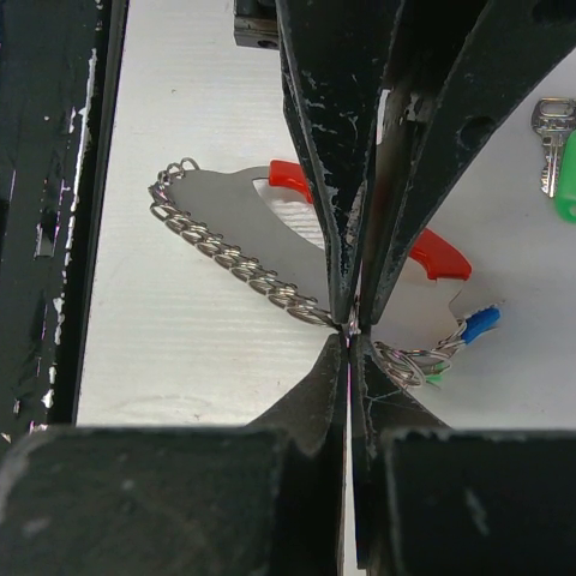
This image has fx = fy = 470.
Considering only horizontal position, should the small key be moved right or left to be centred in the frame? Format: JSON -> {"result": "left"}
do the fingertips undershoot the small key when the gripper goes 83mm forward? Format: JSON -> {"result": true}
